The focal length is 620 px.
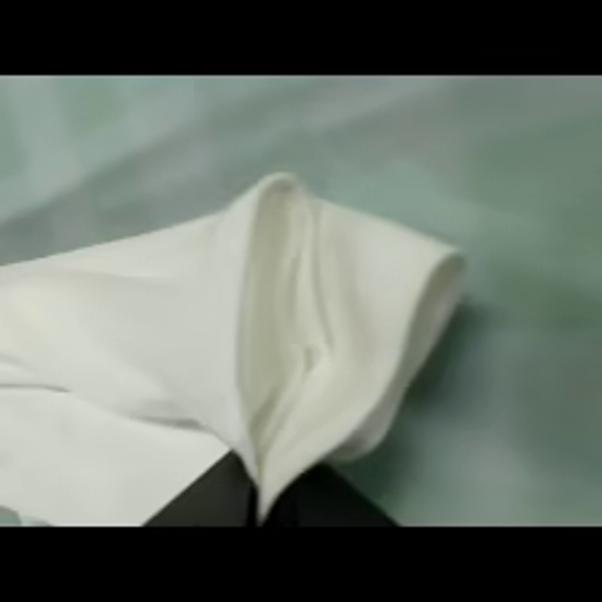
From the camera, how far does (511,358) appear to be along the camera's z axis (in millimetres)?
138

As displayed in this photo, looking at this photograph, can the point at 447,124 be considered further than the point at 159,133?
No

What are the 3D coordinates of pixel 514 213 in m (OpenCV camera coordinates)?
(0.052, -0.025, 0.127)

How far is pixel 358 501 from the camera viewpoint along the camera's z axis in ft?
0.475

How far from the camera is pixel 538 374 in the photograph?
13.5cm

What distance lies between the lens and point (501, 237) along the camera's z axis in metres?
0.131

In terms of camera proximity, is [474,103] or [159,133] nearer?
[474,103]

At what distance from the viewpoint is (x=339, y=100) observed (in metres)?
0.148

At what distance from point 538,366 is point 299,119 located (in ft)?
0.274

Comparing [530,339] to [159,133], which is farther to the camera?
[159,133]

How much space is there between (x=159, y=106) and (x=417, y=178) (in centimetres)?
9.4

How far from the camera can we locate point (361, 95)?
0.143m

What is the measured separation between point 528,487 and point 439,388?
0.030 meters

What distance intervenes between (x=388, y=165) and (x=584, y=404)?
0.223 ft

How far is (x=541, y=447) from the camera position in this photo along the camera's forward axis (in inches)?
5.50

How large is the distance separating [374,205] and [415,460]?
2.67 inches

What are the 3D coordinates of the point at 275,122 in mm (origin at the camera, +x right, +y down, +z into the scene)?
(4, -57, 164)

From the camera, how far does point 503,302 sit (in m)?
0.135

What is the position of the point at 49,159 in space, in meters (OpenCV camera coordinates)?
(-0.086, -0.071, 0.250)

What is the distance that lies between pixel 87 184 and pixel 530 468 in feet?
0.599

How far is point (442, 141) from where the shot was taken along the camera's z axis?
133 mm
